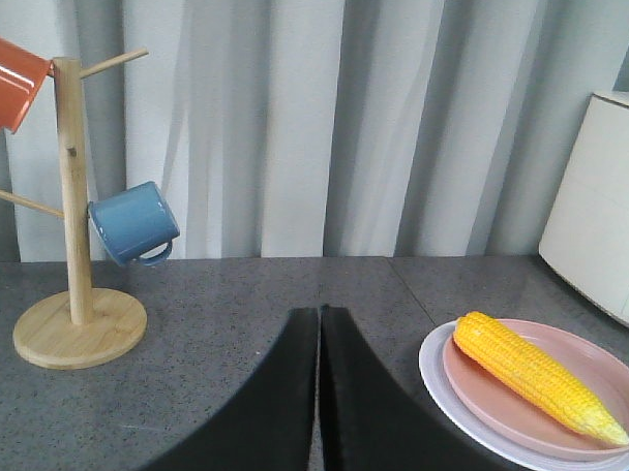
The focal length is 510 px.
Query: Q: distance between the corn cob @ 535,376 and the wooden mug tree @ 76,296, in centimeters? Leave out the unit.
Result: 47.2
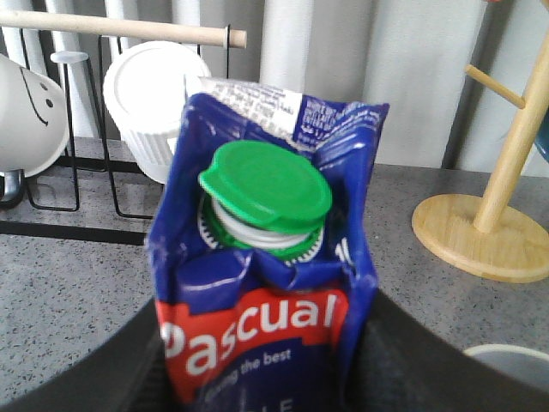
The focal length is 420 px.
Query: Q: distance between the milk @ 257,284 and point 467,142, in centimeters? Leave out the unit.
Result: 51.9
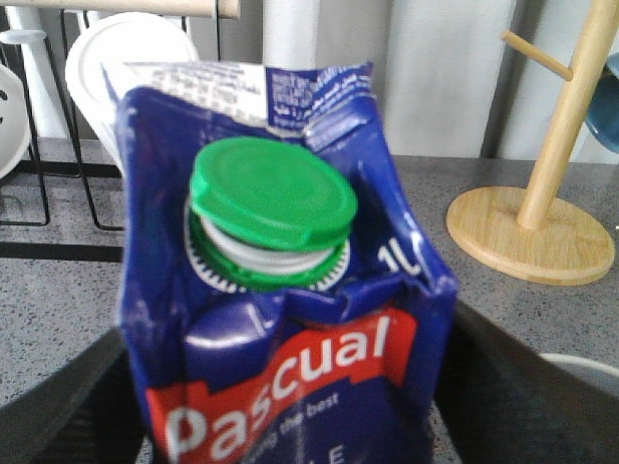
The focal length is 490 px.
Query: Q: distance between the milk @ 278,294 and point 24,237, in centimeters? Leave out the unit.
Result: 37.1
